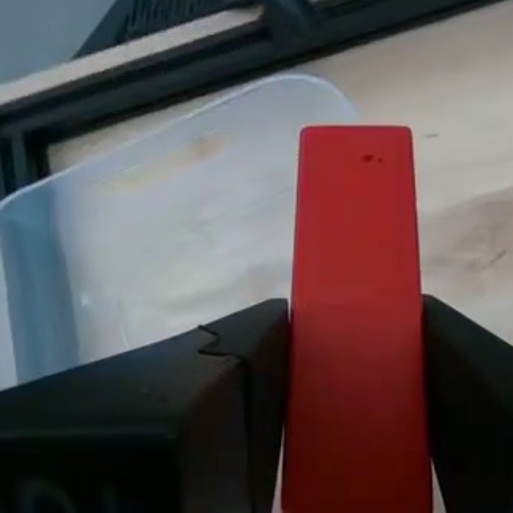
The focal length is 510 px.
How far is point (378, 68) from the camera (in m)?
0.26
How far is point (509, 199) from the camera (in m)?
0.24
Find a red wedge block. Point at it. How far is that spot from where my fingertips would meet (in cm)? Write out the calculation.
Where the fingertips would meet: at (345, 324), depth: about 11.0 cm
Red wedge block: at (354, 450), depth: about 8.5 cm
Forward = object depth - fingertip depth = 8.5 - 11.0 = -2.5 cm
Right of the fingertips: about -0.1 cm
Down from the fingertips: about 1.7 cm
Total distance = sqrt(forward^2 + right^2 + down^2) = sqrt((-2.5)^2 + (-0.1)^2 + 1.7^2) = 3.0 cm
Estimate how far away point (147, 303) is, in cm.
24.3
